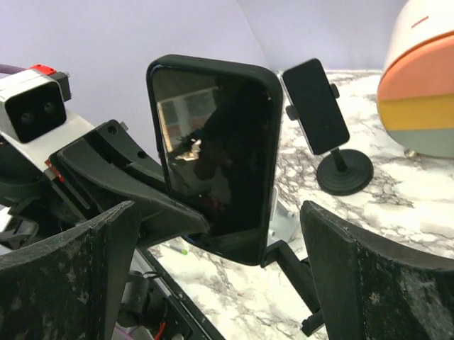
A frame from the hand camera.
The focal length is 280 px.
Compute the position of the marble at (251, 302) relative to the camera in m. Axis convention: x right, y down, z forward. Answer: 0.042, 0.246, 0.519
